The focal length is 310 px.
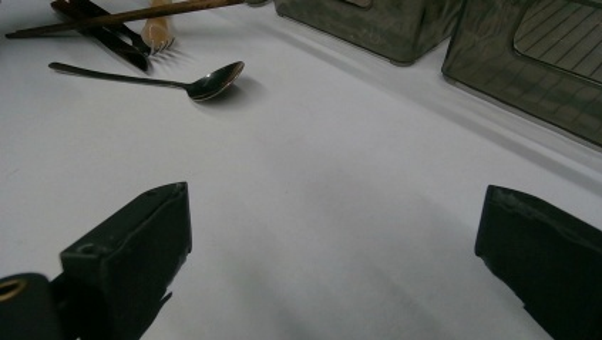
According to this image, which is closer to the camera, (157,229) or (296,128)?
(157,229)

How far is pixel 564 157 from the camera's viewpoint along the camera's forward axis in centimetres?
15.8

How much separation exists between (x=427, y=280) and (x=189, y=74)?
213 millimetres

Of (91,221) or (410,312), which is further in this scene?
(91,221)

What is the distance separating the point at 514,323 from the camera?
11.2cm

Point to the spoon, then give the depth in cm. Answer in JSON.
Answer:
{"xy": [207, 81], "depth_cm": 21.1}

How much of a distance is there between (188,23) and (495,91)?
0.882ft

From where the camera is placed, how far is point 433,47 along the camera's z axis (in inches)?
9.06

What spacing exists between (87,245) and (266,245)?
0.090 m

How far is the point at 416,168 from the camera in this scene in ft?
0.529

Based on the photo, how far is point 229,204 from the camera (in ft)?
0.516

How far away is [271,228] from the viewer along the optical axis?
14.6cm

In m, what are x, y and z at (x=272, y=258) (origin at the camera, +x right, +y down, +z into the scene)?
(-0.013, 0.039, 0.137)

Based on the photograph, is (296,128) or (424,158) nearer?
(424,158)

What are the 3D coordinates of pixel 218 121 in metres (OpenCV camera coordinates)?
(-0.053, -0.031, 0.199)

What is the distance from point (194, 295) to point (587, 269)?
0.126 metres

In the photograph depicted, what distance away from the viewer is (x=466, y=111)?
0.185 meters

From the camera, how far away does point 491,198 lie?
8.2cm
